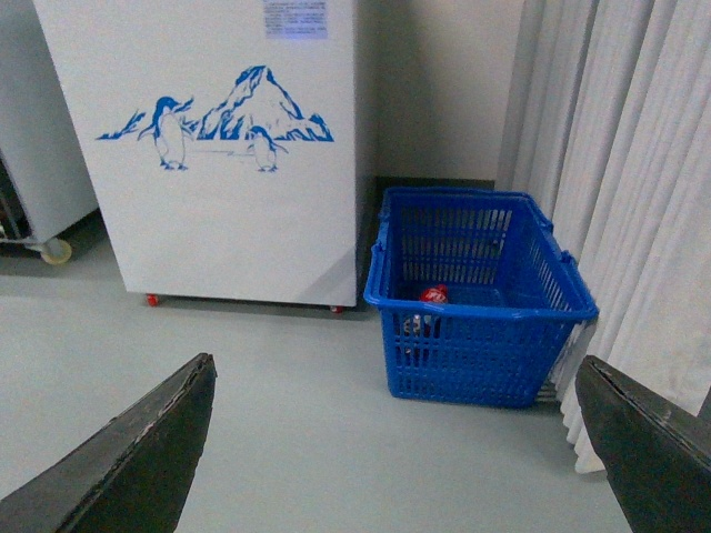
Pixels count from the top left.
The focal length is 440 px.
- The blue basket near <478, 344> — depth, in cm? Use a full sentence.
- The camera is separated from the blue basket near <478, 344> by 71.7 cm.
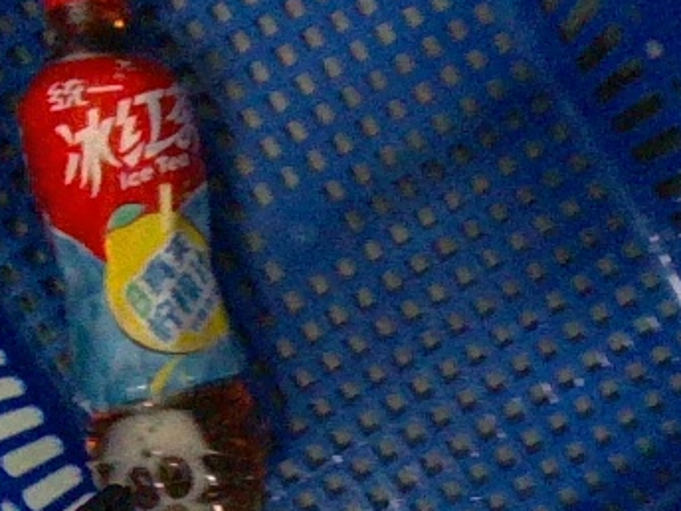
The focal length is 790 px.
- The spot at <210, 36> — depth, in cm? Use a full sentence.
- The camera is separated from the spot at <210, 36> by 34.9 cm.
